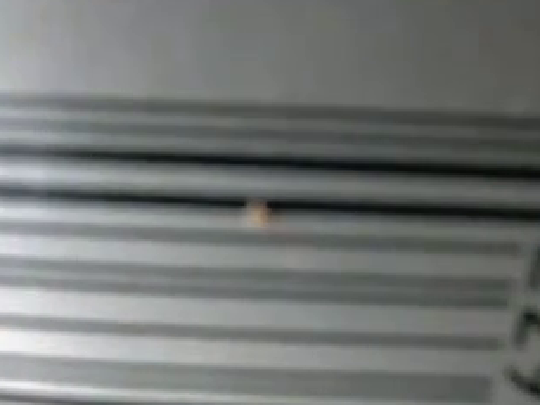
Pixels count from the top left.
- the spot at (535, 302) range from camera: 0.020 metres
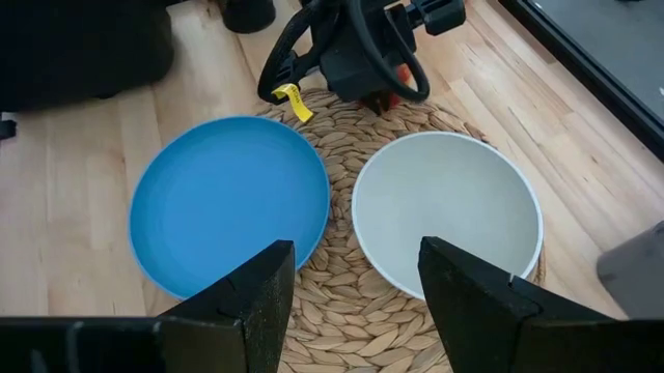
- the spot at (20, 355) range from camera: 0.036 metres
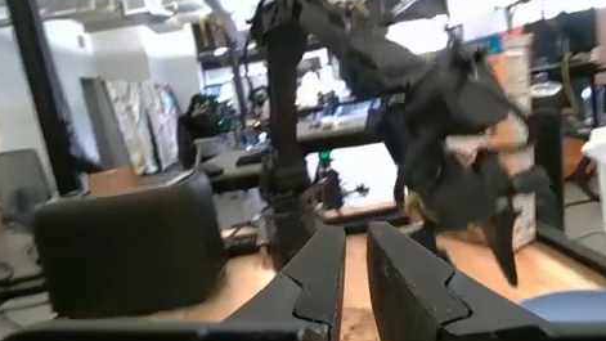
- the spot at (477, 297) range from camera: 0.065 metres
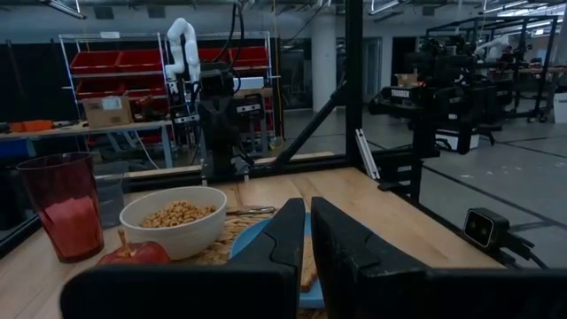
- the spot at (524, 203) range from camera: 2.492 metres
